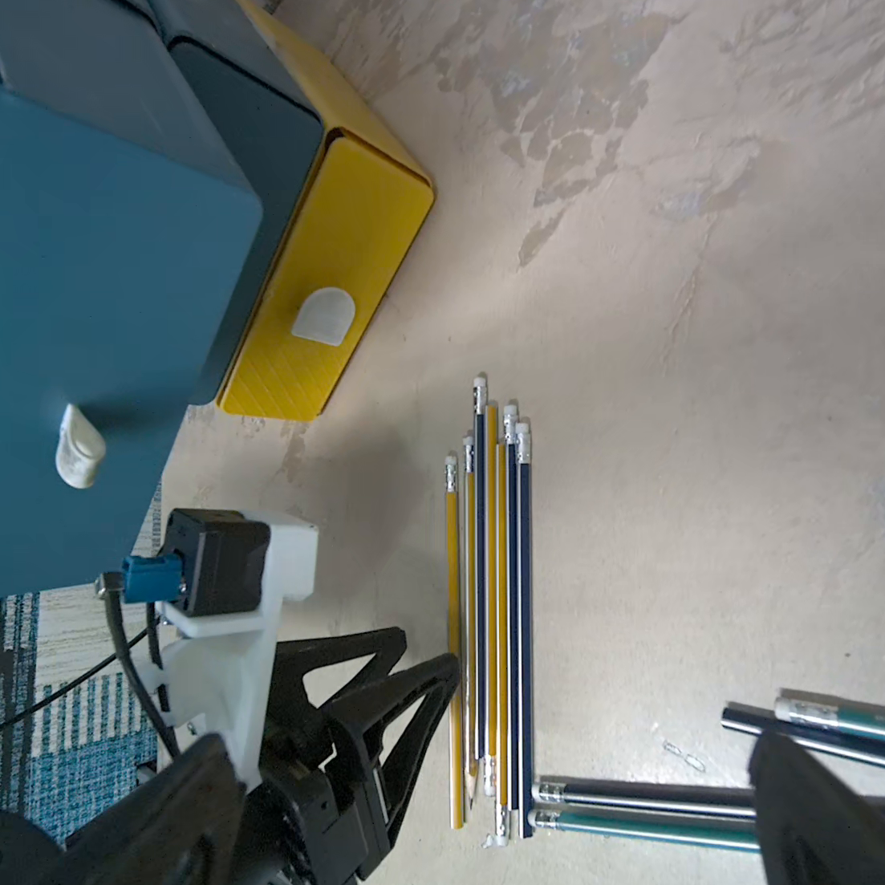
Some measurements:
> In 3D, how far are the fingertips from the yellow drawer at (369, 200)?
29.3 cm
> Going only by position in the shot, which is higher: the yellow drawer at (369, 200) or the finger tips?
the yellow drawer at (369, 200)
